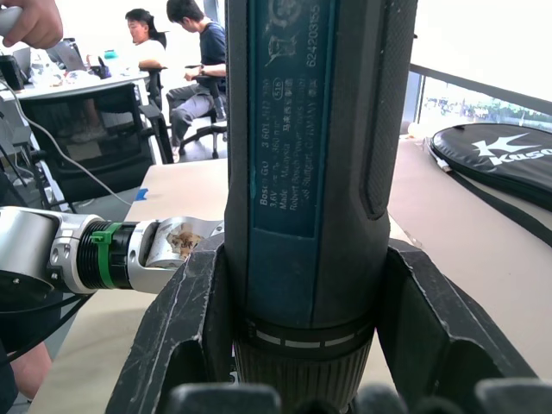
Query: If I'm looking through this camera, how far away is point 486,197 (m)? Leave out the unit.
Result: 0.511
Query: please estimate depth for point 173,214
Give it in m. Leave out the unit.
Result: 0.517
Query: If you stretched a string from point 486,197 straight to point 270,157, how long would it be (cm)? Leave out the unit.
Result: 54.8
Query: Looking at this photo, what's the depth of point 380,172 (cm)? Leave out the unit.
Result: 6.5
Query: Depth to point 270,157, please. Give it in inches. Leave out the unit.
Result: 2.5
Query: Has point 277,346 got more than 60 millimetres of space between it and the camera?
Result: yes
